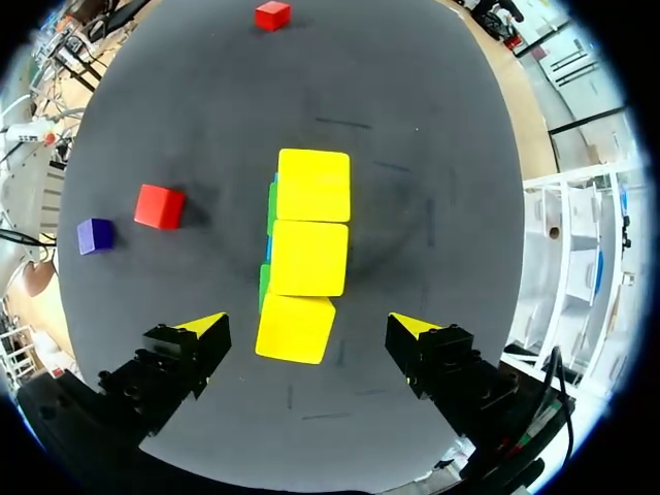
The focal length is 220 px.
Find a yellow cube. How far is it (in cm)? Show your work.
Pixel: (312, 177)
Endpoints: (277, 183), (348, 187)
Span in the image = √((348 − 277)² + (187 − 183)²) = 71 px
Real span ≈ 2.9 cm
Depth = focal length × real span / span in the image = 220 × 2.9 / 71 = 9.0 cm
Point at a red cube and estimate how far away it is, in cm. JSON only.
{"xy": [159, 208], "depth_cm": 13.0}
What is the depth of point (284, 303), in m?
0.086
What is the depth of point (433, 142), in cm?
18.9
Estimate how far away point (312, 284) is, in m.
0.087
